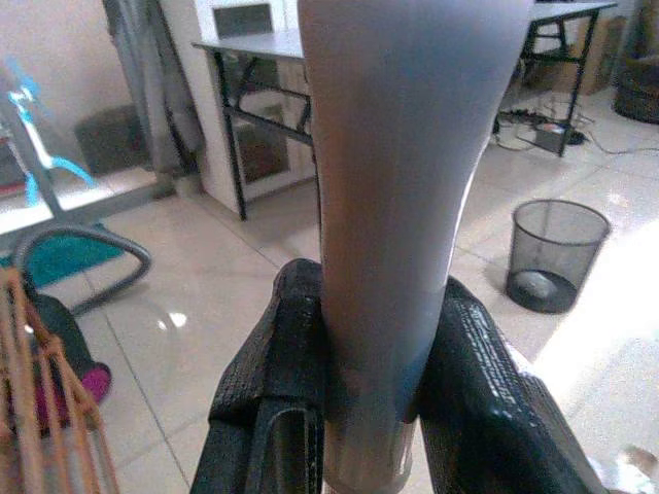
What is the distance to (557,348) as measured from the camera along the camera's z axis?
102.4 cm

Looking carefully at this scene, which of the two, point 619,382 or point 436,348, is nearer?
point 436,348

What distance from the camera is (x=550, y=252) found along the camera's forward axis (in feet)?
3.406

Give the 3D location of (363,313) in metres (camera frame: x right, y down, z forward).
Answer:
(0.004, 0.010, 0.062)

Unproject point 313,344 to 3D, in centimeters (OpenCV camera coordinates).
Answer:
(-0.3, 1.4, 6.1)

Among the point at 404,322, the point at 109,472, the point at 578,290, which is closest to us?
the point at 404,322

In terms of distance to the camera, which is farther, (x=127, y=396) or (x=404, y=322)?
(x=127, y=396)

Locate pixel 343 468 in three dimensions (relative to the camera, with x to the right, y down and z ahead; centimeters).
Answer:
(0.2, 4.6, 8.7)

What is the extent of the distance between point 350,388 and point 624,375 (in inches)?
44.56

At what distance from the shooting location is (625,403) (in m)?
0.898

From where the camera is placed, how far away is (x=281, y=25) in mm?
1509

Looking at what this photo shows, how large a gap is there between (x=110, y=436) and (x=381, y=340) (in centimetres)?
104.1

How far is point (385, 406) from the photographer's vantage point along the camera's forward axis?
0.242 feet

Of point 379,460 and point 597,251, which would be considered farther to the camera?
point 597,251

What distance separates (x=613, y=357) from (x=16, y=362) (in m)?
1.201

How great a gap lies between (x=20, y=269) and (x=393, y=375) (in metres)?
1.086

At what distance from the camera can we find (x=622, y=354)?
999mm

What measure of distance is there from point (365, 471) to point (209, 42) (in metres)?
1.444

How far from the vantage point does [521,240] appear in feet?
3.533

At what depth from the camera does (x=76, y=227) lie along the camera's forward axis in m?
0.950

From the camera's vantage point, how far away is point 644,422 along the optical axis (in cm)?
86.4

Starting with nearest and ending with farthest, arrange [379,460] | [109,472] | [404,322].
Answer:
[404,322], [379,460], [109,472]
